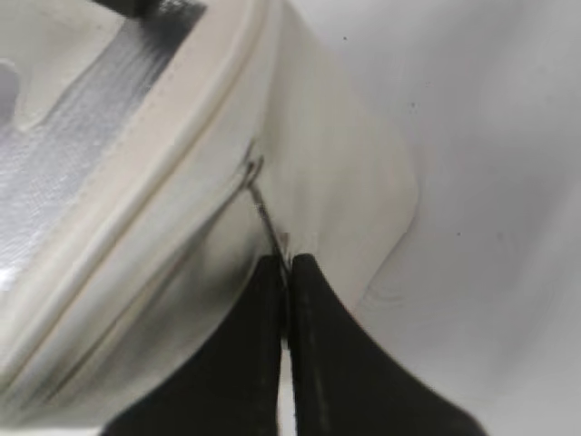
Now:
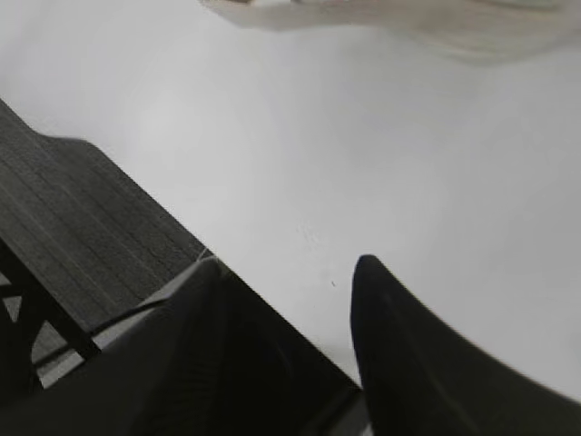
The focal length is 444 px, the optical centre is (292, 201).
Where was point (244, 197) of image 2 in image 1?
out of view
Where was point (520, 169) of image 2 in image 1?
out of view
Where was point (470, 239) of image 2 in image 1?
out of view
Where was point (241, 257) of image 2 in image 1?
out of view
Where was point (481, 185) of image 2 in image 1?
out of view
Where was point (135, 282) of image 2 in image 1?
out of view
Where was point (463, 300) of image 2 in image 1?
out of view
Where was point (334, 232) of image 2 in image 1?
out of view
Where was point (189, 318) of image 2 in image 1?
on the gripper
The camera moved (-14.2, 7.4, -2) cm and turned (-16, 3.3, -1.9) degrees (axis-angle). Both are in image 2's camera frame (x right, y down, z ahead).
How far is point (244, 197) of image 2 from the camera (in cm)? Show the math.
In image 1: out of view, so can't triangulate
Estimated depth ~ 29.8 cm
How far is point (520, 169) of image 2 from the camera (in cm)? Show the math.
In image 1: out of view, so can't triangulate
Estimated depth ~ 23.8 cm
